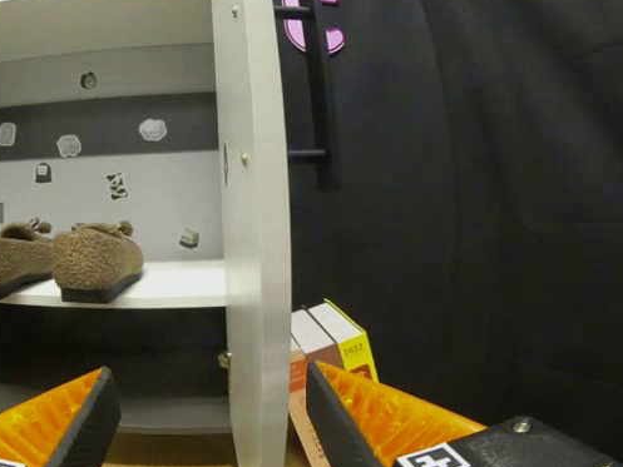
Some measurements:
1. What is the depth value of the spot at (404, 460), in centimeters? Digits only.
8.5
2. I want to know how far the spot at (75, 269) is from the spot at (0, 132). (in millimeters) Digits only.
495
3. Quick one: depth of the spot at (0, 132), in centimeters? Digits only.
57.6
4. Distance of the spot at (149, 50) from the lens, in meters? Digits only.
0.645
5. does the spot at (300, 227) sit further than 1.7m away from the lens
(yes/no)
No.
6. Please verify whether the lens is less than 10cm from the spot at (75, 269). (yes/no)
No.
